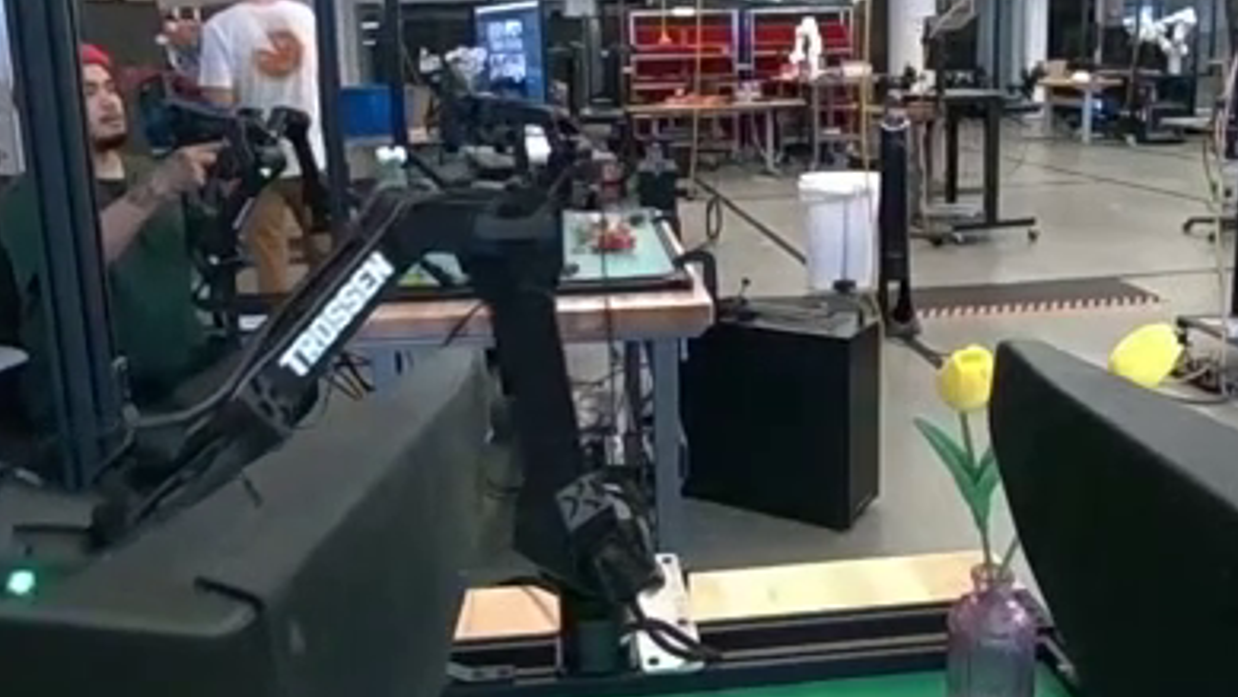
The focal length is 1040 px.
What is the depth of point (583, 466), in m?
0.797
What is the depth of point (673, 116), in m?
5.348
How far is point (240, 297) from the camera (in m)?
2.219
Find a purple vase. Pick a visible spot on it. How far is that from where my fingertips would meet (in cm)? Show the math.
Where the fingertips would meet: at (743, 403), depth ≈ 10.9 cm
Purple vase: at (991, 622), depth ≈ 73.3 cm
Forward = object depth - fingertip depth = 73.3 - 10.9 = 62.4 cm
Right of the fingertips ≈ 23.7 cm
Down from the fingertips ≈ 26.3 cm
Distance = sqrt(forward^2 + right^2 + down^2) = sqrt(62.4^2 + 23.7^2 + 26.3^2) = 71.7 cm
